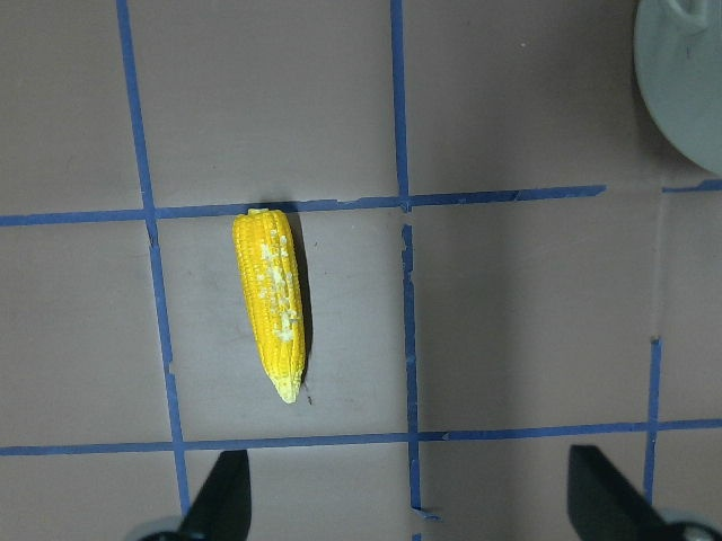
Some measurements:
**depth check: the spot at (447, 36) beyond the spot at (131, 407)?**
No.

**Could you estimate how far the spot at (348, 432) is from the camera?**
Approx. 53.7 centimetres.

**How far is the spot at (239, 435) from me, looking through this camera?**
Approx. 54.0 centimetres.

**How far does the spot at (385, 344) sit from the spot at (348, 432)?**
Approx. 10.2 centimetres.

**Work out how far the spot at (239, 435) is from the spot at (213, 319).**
Approx. 12.6 centimetres.

